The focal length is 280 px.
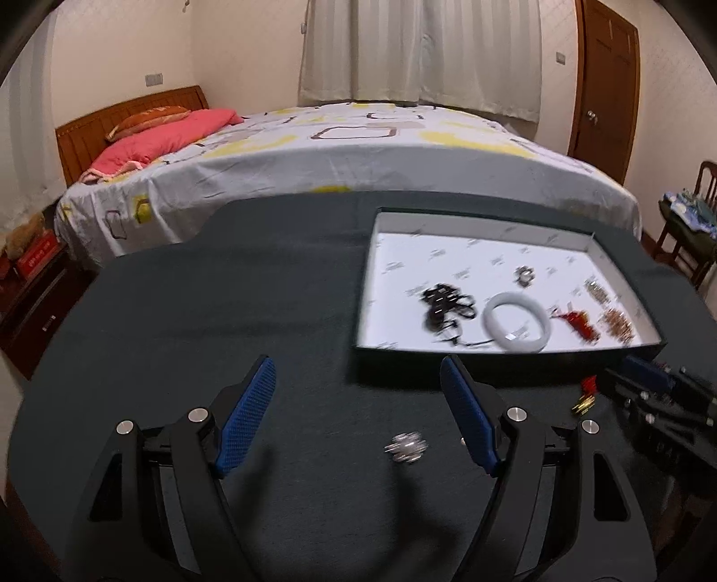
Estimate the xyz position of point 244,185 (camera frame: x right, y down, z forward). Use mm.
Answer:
(-249, -227, 538)

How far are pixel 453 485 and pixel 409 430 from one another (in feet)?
0.16

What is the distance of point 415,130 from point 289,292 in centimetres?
59.9

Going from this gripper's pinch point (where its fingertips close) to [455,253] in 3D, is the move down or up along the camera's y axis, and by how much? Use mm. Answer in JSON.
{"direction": "up", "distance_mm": 77}

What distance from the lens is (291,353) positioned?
0.694 feet

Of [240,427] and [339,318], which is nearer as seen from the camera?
[240,427]

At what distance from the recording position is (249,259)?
30.9cm

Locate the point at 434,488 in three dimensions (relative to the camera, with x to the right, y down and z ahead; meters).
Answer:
(0.046, 0.120, 0.130)

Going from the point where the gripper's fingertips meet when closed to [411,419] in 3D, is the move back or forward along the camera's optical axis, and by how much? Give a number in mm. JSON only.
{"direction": "forward", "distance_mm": 38}

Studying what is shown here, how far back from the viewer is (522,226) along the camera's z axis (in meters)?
0.31

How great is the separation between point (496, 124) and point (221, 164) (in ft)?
5.10

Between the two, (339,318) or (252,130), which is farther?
(252,130)

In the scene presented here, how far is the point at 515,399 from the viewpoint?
16.9 centimetres

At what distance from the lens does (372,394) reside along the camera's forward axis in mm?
184

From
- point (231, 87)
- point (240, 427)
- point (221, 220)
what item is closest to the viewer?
point (240, 427)

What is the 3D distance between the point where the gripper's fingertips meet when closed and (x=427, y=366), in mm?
70

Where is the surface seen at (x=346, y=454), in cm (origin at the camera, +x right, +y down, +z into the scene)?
(-0.8, 10.4, 15.1)

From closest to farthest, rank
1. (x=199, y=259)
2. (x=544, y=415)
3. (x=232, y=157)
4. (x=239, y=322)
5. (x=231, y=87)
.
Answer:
1. (x=544, y=415)
2. (x=239, y=322)
3. (x=199, y=259)
4. (x=232, y=157)
5. (x=231, y=87)

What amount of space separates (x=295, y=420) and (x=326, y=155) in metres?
0.49

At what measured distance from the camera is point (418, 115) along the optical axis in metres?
1.01

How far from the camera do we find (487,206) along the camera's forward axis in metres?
0.45

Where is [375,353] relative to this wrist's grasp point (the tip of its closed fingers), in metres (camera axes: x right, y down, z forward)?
(0.011, 0.006, 0.043)

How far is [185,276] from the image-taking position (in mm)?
291

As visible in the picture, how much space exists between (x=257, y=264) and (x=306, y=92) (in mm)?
1779

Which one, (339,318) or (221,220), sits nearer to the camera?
(339,318)

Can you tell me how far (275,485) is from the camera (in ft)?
0.44

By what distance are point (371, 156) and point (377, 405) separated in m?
0.47
